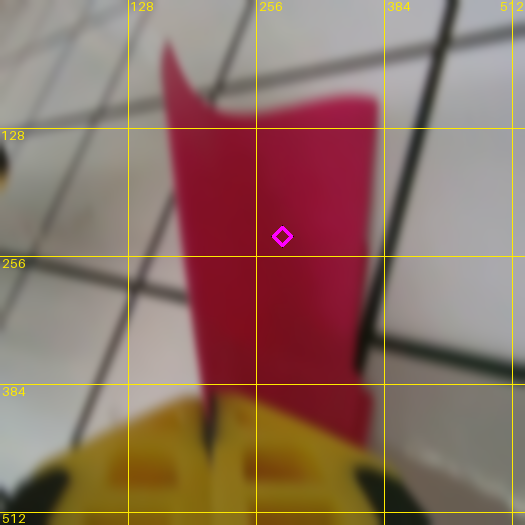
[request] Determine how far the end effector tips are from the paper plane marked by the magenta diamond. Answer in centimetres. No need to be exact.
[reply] 7cm.
